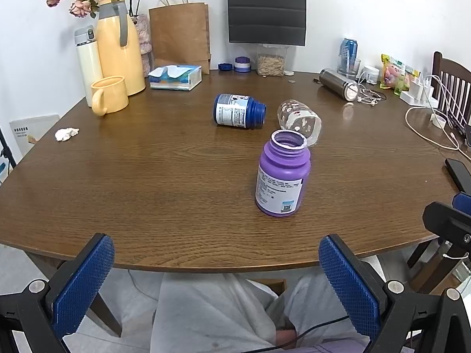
Query: To turn away from the yellow jug, should the wrist camera pan left or right? Answer in JSON.
Result: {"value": "right"}
Query: Printed on a clear overhead transparency and flipped over, which side of the yellow mug would the lid show up on, left or right? Answer in JSON.
Result: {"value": "left"}
Query: If this photo were flipped top to bottom, would the lid appear to the right or left of the yellow mug? Answer in JSON.
Result: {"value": "right"}
